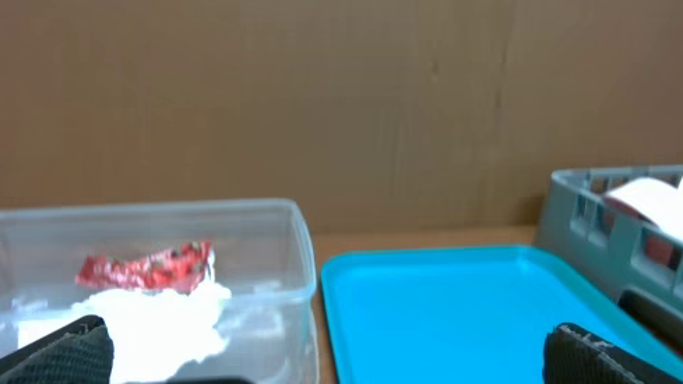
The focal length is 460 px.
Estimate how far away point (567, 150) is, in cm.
67.3
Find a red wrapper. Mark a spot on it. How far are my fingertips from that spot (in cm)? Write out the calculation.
Where the fingertips would meet: at (325, 342), depth ≈ 9.5 cm
Red wrapper: at (176, 268), depth ≈ 48.1 cm
Ahead = object depth - fingertip depth = 48.1 - 9.5 = 38.6 cm
Right of the fingertips ≈ -16.2 cm
Down from the fingertips ≈ 5.9 cm
Total distance = √(ahead² + right² + down²) = √(38.6² + (-16.2)² + 5.9²) = 42.3 cm
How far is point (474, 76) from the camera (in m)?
0.614
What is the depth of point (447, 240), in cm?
65.5
